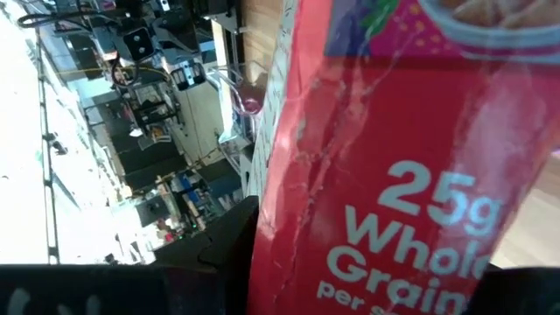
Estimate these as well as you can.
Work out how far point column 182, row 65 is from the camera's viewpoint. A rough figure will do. 47 cm
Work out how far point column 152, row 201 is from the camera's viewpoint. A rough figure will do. 455 cm
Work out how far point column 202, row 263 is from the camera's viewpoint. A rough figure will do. 6 cm
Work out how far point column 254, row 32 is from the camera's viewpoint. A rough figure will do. 61 cm
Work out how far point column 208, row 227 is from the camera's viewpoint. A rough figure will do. 8 cm
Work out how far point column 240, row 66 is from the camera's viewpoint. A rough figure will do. 64 cm
